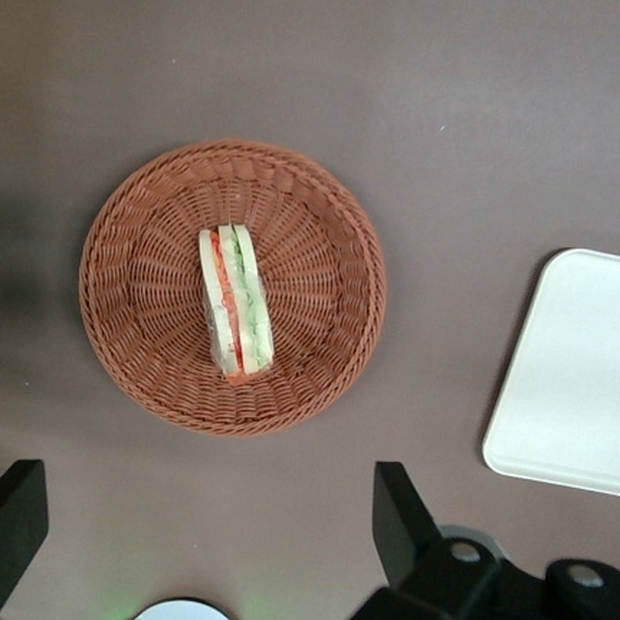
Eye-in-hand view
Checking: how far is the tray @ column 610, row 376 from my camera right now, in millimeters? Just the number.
599
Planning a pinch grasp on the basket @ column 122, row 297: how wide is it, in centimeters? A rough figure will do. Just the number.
29
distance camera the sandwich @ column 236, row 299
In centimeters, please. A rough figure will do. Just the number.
50
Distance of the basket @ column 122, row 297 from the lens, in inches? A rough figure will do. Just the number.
23
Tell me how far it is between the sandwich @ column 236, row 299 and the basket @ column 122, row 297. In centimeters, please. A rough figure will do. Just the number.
14
